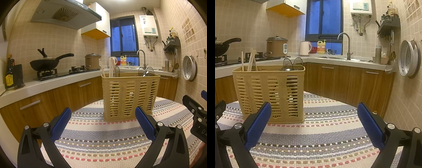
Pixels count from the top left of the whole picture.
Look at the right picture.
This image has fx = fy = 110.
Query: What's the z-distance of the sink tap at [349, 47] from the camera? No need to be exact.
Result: Approximately 145 cm.
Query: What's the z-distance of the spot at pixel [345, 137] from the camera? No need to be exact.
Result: Approximately 24 cm.
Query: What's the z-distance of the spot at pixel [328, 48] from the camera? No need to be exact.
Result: Approximately 179 cm.
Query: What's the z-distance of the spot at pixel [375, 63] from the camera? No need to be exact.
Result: Approximately 105 cm.
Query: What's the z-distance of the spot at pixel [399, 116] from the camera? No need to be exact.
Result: Approximately 67 cm.
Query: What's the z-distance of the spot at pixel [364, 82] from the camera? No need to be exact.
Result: Approximately 110 cm.
